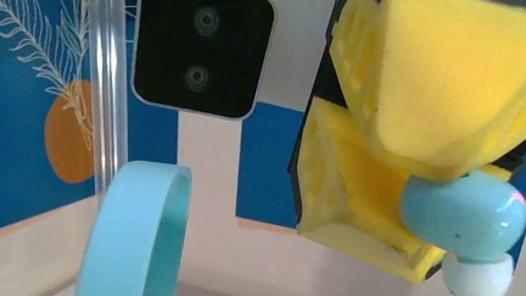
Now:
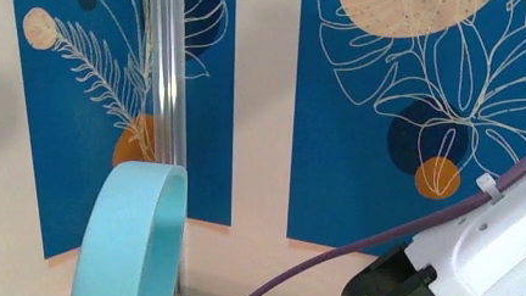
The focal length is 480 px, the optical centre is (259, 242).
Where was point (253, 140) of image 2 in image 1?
hidden
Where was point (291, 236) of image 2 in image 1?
[241, 215]
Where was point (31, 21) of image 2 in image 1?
out of view
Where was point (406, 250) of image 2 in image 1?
moved
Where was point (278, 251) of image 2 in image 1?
[226, 230]
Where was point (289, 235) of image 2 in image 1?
[238, 214]
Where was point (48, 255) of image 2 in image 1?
out of view
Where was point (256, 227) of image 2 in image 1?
[203, 205]
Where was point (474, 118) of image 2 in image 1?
hidden
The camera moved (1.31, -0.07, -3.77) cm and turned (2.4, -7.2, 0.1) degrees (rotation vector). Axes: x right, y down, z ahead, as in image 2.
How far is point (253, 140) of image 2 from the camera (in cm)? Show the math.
In image 1: hidden, so can't triangulate
Depth by eye ≈ 80.3 cm
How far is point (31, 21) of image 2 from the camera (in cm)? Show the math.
In image 1: out of view, so can't triangulate
Depth by eye ≈ 60.3 cm
